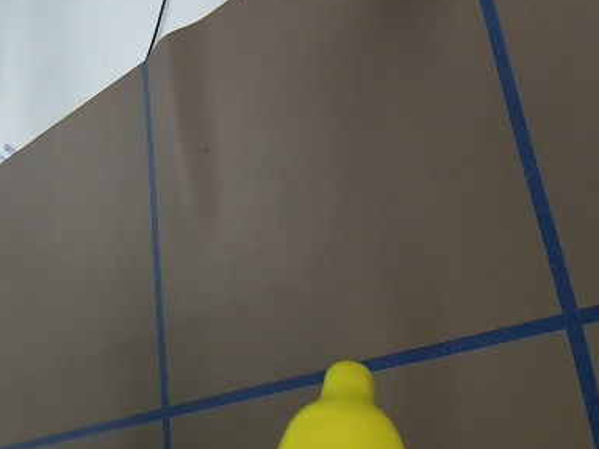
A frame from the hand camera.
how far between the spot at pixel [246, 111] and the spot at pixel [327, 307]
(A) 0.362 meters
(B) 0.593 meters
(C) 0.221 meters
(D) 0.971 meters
(C) 0.221 meters
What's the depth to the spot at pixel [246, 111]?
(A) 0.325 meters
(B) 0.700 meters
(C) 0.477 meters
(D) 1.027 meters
(B) 0.700 meters
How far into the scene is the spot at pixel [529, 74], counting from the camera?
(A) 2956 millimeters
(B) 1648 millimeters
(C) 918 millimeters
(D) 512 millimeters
(D) 512 millimeters
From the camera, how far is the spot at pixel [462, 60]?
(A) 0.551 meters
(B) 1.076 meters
(A) 0.551 meters
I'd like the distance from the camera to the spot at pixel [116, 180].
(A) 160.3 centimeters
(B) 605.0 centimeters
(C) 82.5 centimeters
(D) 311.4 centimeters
(C) 82.5 centimeters
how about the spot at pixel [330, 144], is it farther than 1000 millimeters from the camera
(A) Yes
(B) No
(B) No
